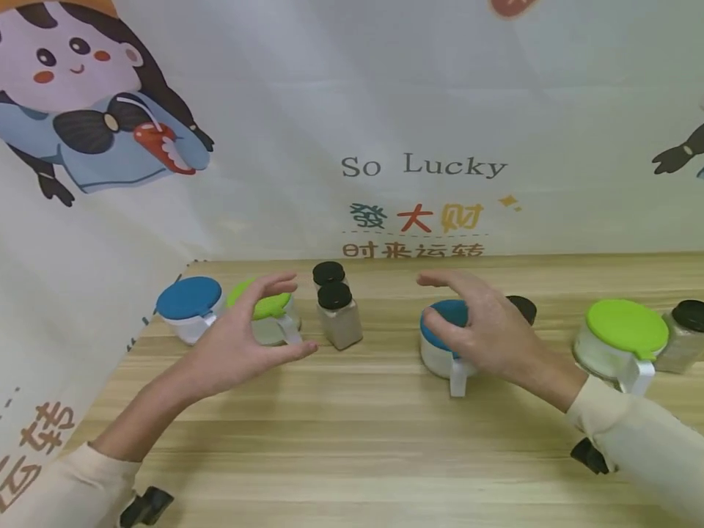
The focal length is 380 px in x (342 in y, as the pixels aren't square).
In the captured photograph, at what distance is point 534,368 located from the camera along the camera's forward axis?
0.310 metres

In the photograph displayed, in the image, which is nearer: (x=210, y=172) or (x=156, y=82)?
(x=156, y=82)

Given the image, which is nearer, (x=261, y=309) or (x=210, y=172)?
(x=261, y=309)

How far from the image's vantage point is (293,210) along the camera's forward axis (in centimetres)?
60.5

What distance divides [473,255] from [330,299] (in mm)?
298

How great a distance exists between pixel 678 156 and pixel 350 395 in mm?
523

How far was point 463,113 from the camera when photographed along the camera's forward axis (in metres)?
0.412

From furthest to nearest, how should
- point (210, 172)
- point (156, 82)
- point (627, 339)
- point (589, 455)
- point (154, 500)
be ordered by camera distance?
1. point (210, 172)
2. point (156, 82)
3. point (627, 339)
4. point (154, 500)
5. point (589, 455)

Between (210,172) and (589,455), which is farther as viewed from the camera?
(210,172)

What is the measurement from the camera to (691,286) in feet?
1.737

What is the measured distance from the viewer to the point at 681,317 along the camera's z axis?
39.2cm

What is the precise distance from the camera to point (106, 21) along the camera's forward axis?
422 millimetres

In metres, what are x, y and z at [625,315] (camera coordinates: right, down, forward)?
(0.301, 0.064, 0.392)

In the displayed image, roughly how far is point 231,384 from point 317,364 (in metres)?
0.179

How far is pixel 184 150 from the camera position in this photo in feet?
1.774

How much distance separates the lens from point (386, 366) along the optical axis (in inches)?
19.60

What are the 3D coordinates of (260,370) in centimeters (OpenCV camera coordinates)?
(-8.3, 10.9, 35.6)

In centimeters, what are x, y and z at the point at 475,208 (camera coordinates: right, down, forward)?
(18.3, -9.1, 54.7)

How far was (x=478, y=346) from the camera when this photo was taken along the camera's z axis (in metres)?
0.329

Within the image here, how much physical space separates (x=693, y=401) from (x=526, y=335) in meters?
0.262

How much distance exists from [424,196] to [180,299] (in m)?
0.371

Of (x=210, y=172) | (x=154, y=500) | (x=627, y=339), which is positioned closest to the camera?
(x=154, y=500)

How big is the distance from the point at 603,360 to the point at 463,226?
0.277 metres
